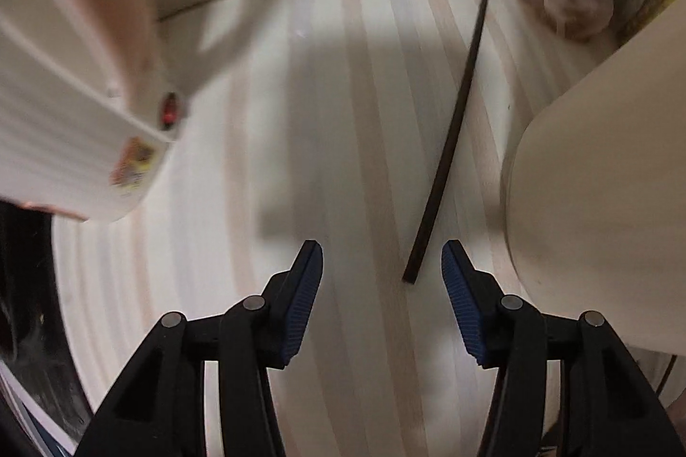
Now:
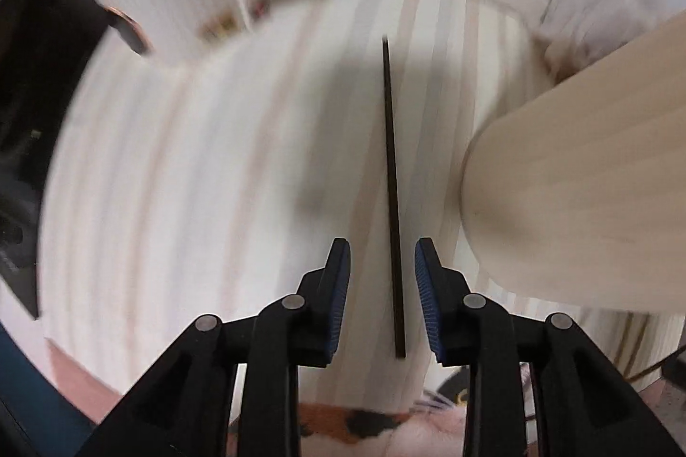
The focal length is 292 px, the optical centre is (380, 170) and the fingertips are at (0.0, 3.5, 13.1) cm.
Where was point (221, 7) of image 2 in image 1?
[123, 146]
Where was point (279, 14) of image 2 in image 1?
[198, 102]
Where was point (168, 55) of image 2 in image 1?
[109, 213]
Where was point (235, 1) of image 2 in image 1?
[131, 127]
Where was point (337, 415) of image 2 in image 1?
out of view
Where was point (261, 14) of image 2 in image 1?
[178, 120]
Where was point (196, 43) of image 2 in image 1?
[124, 189]
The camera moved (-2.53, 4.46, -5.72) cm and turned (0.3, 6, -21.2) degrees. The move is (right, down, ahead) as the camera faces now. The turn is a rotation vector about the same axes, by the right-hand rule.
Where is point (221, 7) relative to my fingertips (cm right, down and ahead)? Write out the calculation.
In image 1: (123, 146)
Lens distortion: too large to triangulate
Estimated depth ≈ 14.9 cm
Right of the camera ≈ -10.4 cm
Down from the camera ≈ -10.7 cm
Offset = (right, down, depth) - fingertips = (-10.4, -10.7, 14.9) - (0.0, 3.5, 13.1) = (-10.4, -14.2, 1.8) cm
Between the fingers? no
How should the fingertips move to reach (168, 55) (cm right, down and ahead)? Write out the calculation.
In image 1: (109, 213)
Lens distortion: too large to triangulate
Estimated depth ≈ 15.8 cm
Right of the camera ≈ -15.3 cm
Down from the camera ≈ -8.3 cm
Offset = (right, down, depth) - fingertips = (-15.3, -8.3, 15.8) - (0.0, 3.5, 13.1) = (-15.3, -11.8, 2.7) cm
Between the fingers? no
